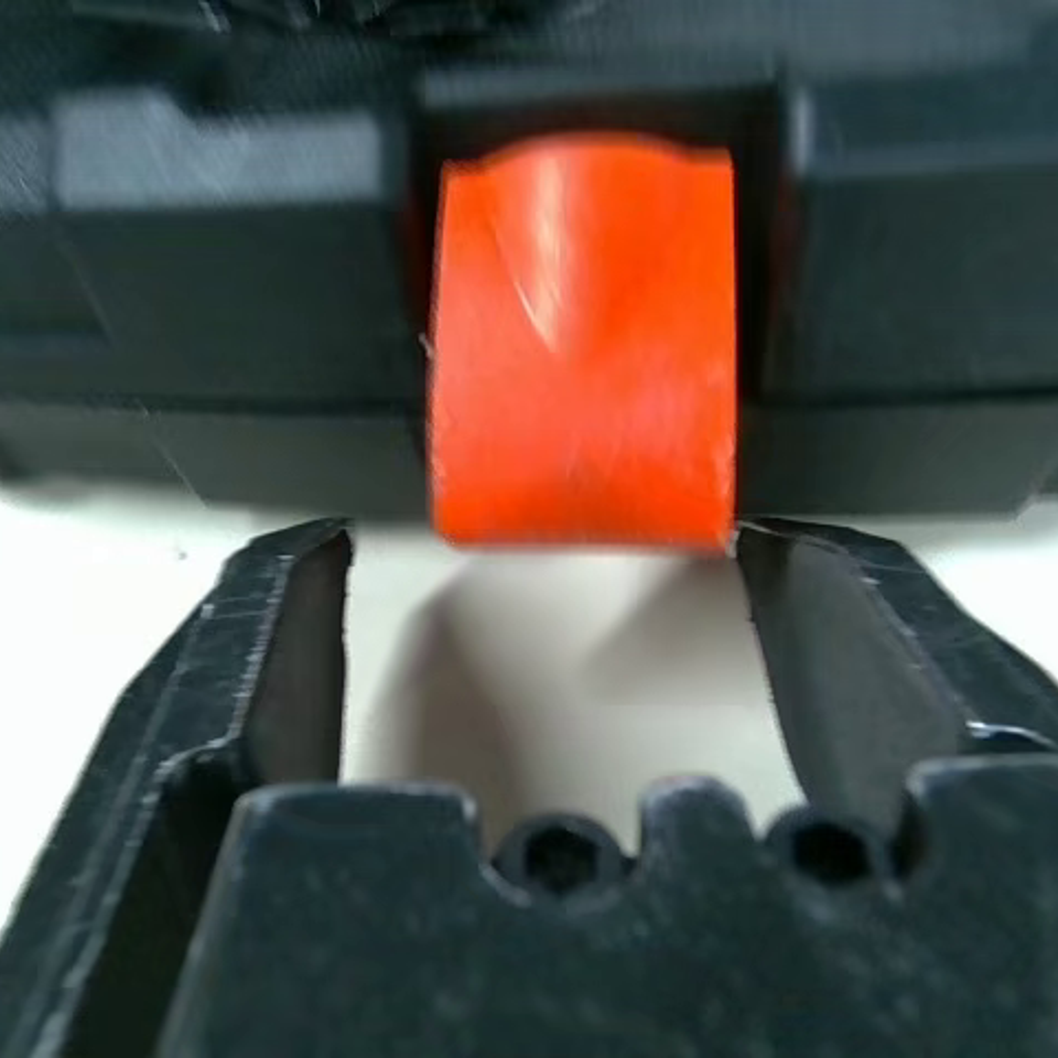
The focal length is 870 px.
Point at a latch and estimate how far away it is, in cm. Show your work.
Position in the image: (585, 331)
Endpoints: (583, 135), (583, 545)
Size in the image = 545 - 135 = 410 px
True size ~ 3.8 cm
Distance from the camera = focal length * true size / size in the image = 870 * 3.8 / 410 = 8.1 cm
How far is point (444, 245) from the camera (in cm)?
8.1
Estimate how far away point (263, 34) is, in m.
0.095
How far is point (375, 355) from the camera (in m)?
0.095
